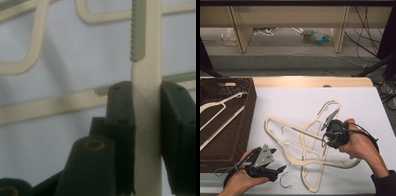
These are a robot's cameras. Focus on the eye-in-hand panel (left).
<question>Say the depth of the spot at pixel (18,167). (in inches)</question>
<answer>Approx. 7.3 inches.</answer>
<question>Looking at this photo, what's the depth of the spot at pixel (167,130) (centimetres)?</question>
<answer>Approx. 8.2 centimetres.</answer>
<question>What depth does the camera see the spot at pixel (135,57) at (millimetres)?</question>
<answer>Approx. 90 millimetres.</answer>
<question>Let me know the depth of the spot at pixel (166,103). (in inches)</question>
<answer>Approx. 3.3 inches.</answer>
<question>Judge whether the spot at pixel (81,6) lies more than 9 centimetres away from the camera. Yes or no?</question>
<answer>Yes.</answer>
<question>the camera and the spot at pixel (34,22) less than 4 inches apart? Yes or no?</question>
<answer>No.</answer>
